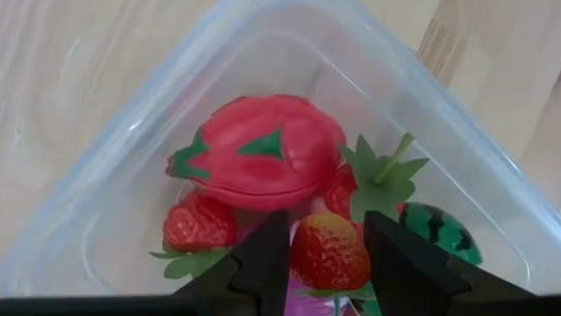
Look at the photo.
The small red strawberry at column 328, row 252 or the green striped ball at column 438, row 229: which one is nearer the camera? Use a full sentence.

Of the small red strawberry at column 328, row 252 and the green striped ball at column 438, row 229, nearest the camera position is the small red strawberry.

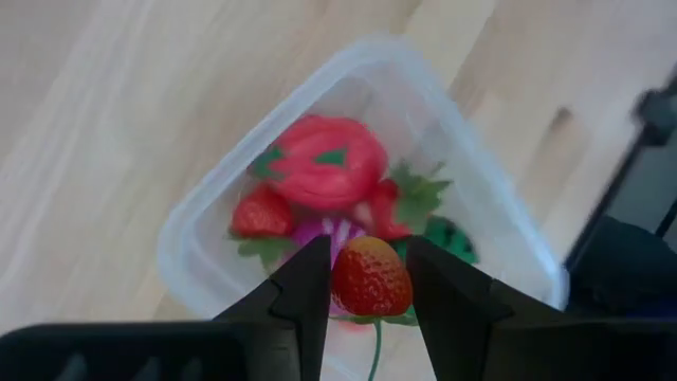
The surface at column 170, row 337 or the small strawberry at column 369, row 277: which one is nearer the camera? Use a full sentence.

Of the surface at column 170, row 337 and the small strawberry at column 369, row 277, nearest the camera position is the surface at column 170, row 337.

